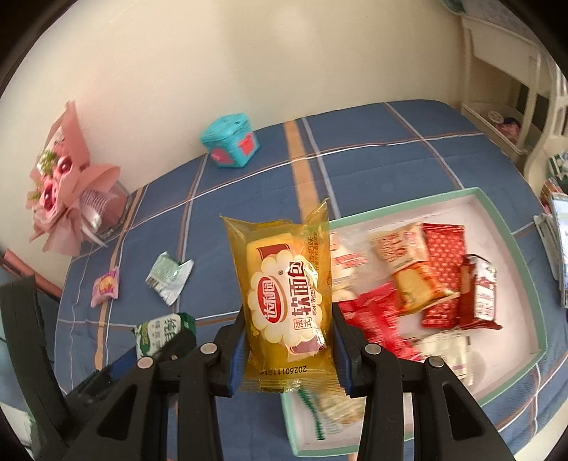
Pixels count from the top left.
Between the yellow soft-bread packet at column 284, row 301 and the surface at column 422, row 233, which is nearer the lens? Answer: The yellow soft-bread packet at column 284, row 301.
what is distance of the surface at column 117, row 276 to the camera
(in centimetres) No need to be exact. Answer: Approx. 33 cm.
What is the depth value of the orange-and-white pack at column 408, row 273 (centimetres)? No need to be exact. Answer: Approx. 17 cm.
